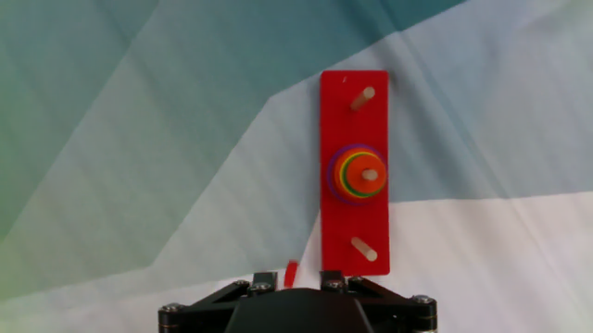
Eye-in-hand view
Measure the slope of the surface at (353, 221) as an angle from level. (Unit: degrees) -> 3
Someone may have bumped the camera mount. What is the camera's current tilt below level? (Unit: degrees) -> 87
